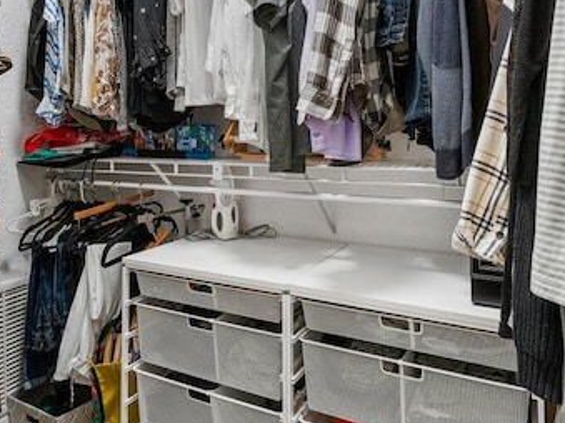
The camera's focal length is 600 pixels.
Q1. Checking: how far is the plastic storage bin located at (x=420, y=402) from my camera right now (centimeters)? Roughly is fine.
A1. 122 centimeters

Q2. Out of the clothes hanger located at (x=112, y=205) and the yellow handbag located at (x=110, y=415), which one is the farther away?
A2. The clothes hanger

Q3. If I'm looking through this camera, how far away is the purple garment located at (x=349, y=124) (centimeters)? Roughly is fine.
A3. 140 centimeters

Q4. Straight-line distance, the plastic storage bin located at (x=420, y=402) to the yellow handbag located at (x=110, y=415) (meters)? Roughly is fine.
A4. 0.89 meters

